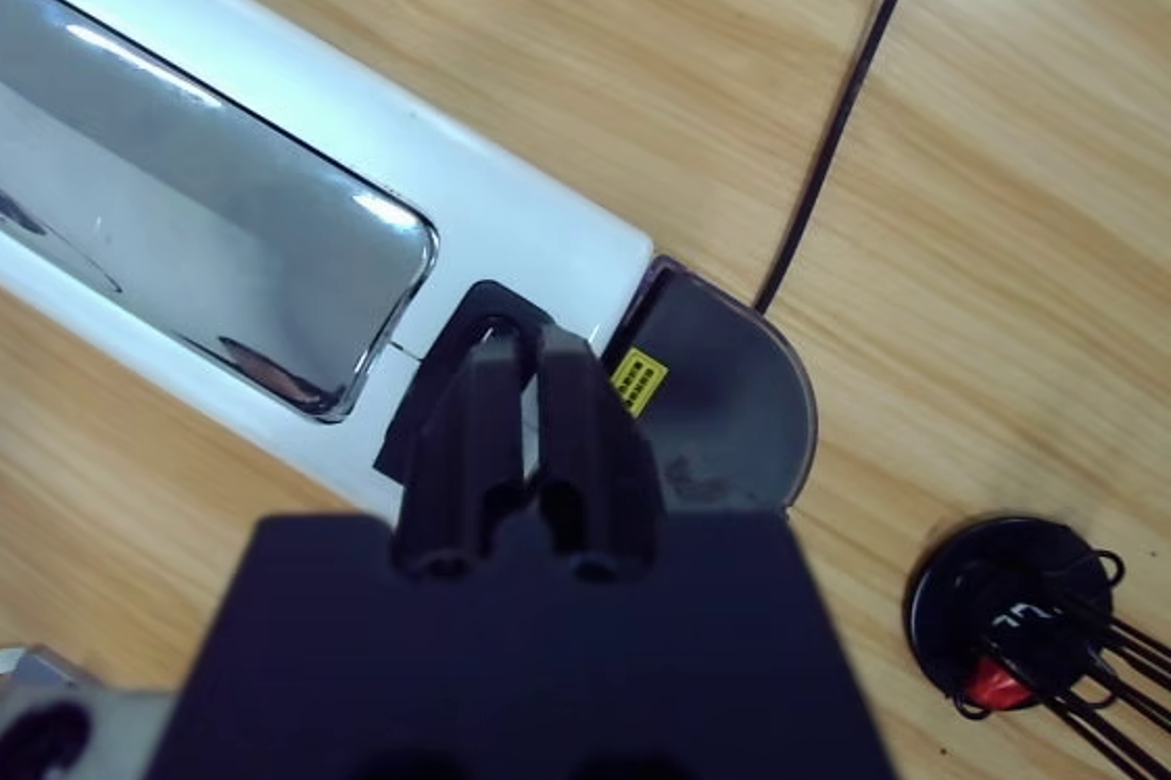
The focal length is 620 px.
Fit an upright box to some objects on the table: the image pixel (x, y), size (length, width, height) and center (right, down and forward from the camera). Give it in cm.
- black round stand: [984, 570], [11.3, 7.9, 1.6], [22.4, 10.8, 36.4] cm

